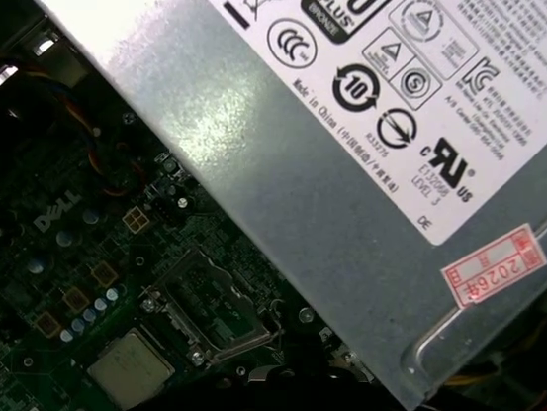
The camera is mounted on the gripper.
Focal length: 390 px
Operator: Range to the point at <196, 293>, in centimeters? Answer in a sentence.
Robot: In this image, the depth of the point at <196, 293> is roughly 19.8 centimeters.
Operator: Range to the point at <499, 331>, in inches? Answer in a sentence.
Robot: Measured from the camera, the point at <499, 331> is 2.2 inches away.
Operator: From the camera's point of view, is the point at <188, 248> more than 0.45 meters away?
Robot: no
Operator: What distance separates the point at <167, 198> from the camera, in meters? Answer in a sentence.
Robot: The point at <167, 198> sits 0.198 meters from the camera.
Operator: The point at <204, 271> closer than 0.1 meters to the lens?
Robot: no
